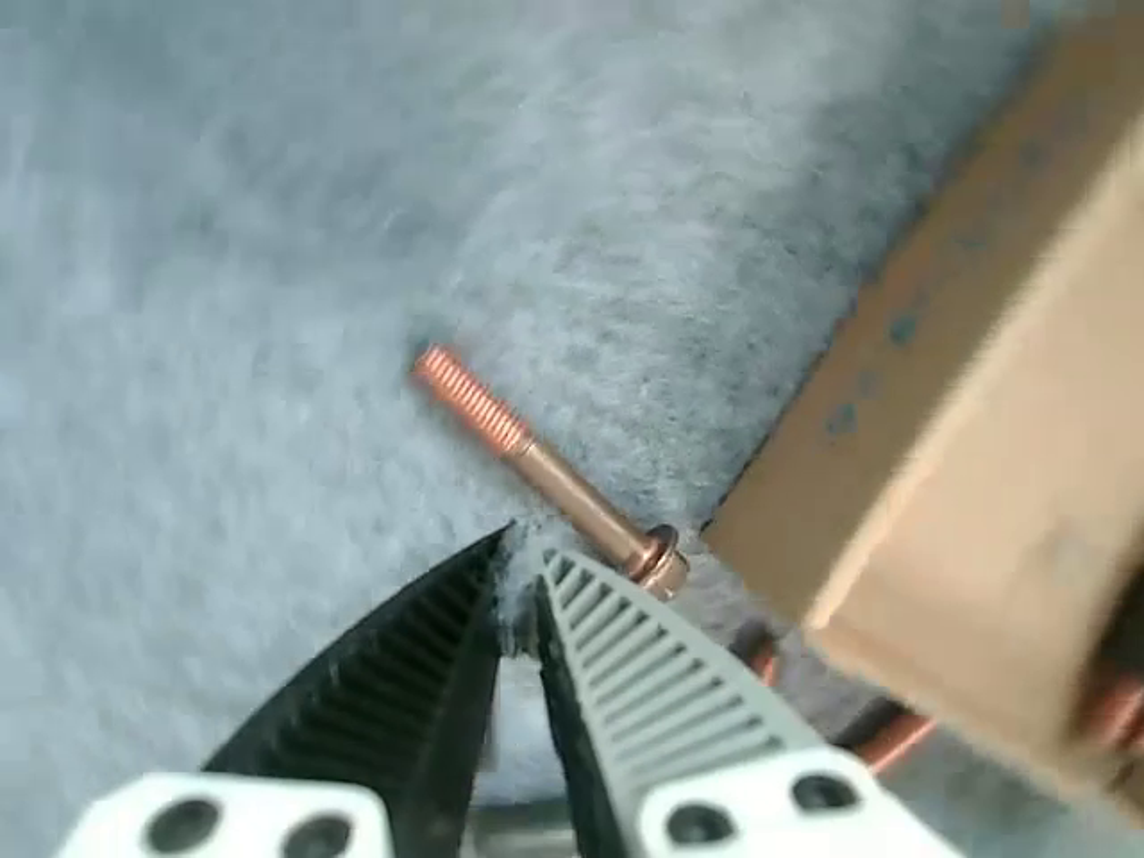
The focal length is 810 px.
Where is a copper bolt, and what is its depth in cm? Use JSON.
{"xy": [537, 467], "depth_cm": 17.2}
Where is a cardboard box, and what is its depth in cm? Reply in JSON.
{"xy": [966, 413], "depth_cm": 13.7}
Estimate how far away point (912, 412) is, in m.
0.144
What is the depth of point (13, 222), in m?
0.157
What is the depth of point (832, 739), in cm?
20.4
